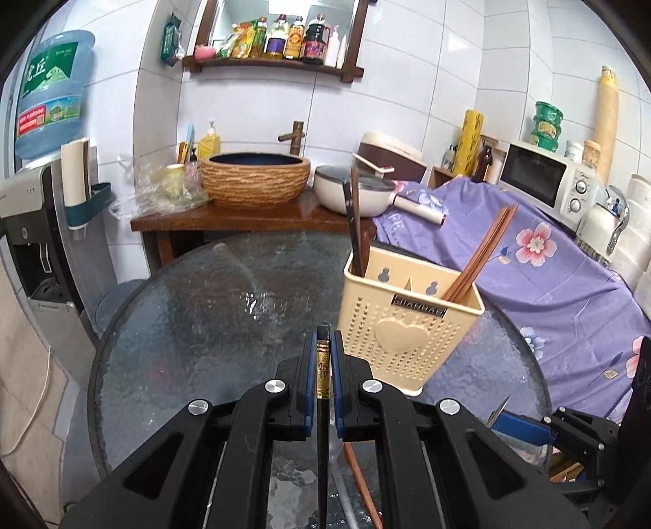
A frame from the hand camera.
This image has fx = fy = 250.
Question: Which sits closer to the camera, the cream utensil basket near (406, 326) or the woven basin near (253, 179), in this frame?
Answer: The cream utensil basket is closer.

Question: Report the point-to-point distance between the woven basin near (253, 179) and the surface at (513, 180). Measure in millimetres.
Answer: Best guess: 1017 millimetres.

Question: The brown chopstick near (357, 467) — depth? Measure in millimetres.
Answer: Roughly 200 millimetres from the viewpoint.

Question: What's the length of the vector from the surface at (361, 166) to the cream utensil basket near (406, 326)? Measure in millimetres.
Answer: Roughly 841 millimetres.

